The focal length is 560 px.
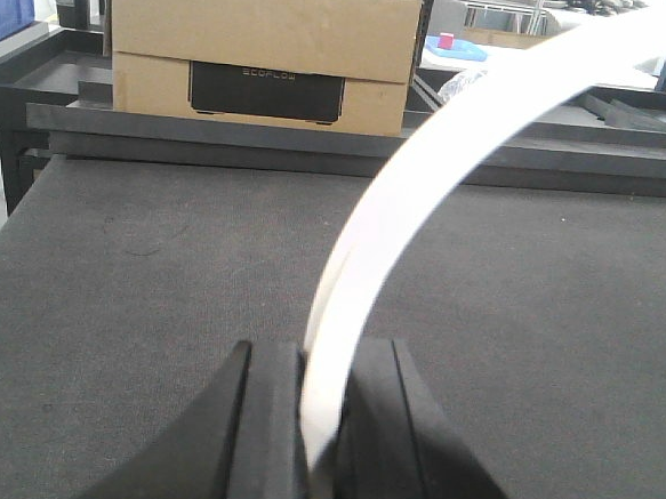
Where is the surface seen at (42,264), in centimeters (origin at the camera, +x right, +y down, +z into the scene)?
(-31.9, 1.6, 61.4)

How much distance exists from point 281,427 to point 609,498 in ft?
1.578

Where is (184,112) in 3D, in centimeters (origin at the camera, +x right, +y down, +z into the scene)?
(-22.7, -20.9, 84.5)

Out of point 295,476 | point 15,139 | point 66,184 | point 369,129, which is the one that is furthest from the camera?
point 15,139

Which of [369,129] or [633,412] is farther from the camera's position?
[369,129]

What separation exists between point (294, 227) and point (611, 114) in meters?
1.380

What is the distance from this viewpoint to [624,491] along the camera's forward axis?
0.482 meters

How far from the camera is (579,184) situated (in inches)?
39.79

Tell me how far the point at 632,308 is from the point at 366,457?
0.739 m

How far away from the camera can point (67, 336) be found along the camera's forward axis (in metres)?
0.527

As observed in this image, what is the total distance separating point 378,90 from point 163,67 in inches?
13.04

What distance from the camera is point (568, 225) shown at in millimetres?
898

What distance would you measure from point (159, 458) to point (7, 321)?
544 millimetres

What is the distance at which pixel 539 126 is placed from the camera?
45.12 inches

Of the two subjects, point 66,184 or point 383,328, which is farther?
point 66,184

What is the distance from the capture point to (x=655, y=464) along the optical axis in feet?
1.679

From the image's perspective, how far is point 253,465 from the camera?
0.077 metres

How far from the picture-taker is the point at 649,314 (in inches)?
28.24

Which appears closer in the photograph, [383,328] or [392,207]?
[392,207]

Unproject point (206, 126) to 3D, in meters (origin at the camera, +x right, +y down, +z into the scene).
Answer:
(-0.192, -0.187, 0.838)

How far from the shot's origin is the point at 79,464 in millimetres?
421

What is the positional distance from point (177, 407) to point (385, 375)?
41.9 cm

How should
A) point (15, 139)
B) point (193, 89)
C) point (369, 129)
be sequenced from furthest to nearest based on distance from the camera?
point (15, 139) → point (369, 129) → point (193, 89)
